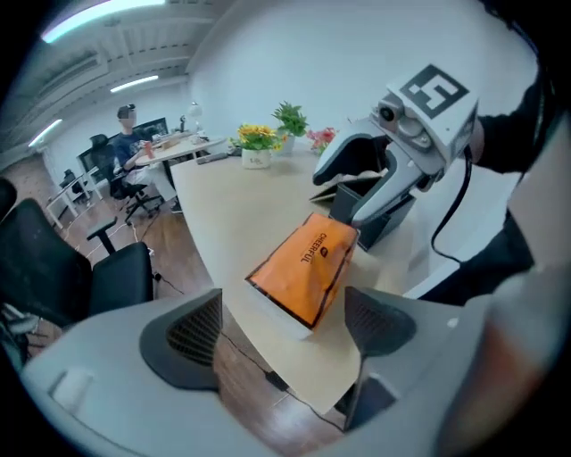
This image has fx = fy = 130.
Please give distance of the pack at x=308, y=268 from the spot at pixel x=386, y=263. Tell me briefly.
Looks like 20.7 cm.
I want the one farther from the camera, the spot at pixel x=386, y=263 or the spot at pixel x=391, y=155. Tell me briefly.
The spot at pixel x=386, y=263 sits farther back.
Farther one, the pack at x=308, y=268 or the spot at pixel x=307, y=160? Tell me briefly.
the spot at pixel x=307, y=160
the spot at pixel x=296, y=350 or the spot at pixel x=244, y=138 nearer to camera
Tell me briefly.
The nearer one is the spot at pixel x=296, y=350.
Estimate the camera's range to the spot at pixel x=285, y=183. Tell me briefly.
Depth: 44.1 cm.
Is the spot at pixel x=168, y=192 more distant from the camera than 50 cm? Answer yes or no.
Yes
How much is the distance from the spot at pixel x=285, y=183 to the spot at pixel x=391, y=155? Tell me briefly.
Close to 35.8 cm.
